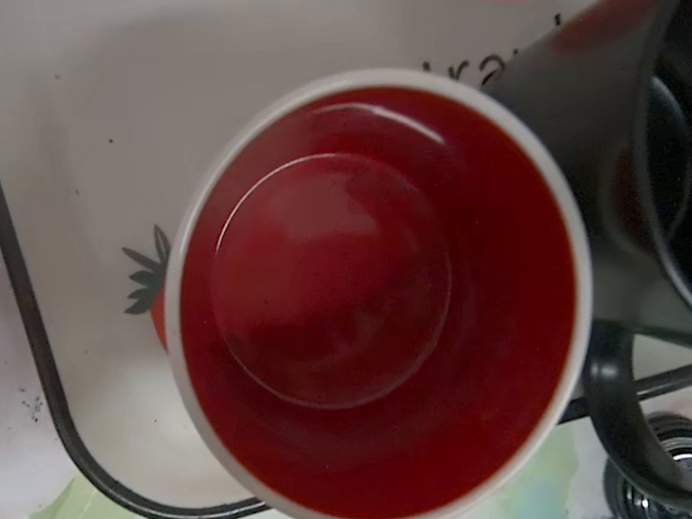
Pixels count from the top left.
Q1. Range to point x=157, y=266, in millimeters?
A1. Approximately 195mm.

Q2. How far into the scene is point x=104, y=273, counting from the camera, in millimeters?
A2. It's 192mm away.

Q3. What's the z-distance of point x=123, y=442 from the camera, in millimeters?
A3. Estimated at 194mm.

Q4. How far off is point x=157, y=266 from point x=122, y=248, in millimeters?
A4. Around 12mm, point to point.

